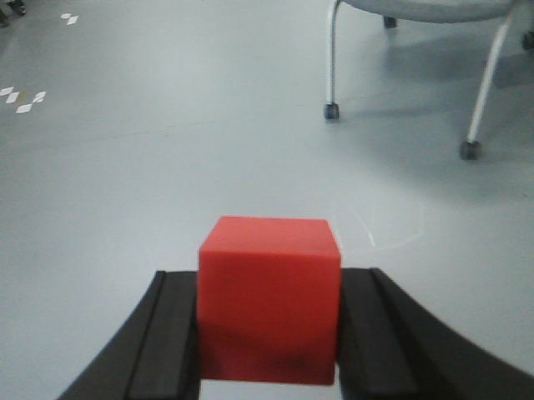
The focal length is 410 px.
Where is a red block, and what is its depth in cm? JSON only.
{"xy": [269, 271], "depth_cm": 11.2}
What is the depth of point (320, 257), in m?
0.111
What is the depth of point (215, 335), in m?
0.120
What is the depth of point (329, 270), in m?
0.112
